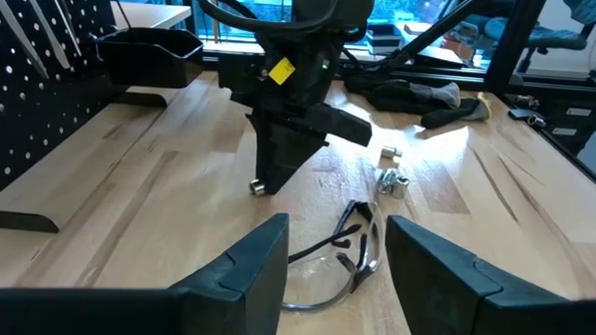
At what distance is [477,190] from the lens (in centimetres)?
37.3

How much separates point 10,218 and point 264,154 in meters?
0.230

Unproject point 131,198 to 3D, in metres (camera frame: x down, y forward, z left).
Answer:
(0.031, 0.327, 0.168)

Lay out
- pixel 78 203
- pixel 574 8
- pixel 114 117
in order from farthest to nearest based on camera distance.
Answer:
1. pixel 574 8
2. pixel 114 117
3. pixel 78 203

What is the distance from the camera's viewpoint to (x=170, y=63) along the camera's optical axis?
39.5cm

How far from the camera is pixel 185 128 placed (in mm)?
445

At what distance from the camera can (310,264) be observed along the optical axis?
0.899 ft

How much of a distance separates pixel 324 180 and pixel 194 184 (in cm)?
14.3

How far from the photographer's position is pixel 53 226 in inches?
11.07

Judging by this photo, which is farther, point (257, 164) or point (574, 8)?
point (574, 8)

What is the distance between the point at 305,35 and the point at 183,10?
3.423ft

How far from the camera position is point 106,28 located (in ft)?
1.415

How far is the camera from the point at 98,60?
1.389 ft

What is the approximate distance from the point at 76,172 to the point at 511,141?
1.874 ft

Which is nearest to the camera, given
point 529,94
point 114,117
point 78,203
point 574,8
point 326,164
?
point 78,203

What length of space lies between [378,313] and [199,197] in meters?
0.202

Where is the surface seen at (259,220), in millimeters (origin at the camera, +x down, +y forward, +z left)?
(51, 313, 37)

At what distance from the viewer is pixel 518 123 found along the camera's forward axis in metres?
0.524

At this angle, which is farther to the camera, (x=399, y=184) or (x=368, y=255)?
(x=399, y=184)

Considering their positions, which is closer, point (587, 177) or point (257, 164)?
point (257, 164)

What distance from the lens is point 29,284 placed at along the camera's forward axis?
0.241 meters

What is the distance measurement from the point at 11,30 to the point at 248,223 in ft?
0.915

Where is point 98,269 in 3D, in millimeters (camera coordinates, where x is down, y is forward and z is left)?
(81, 256, 160)
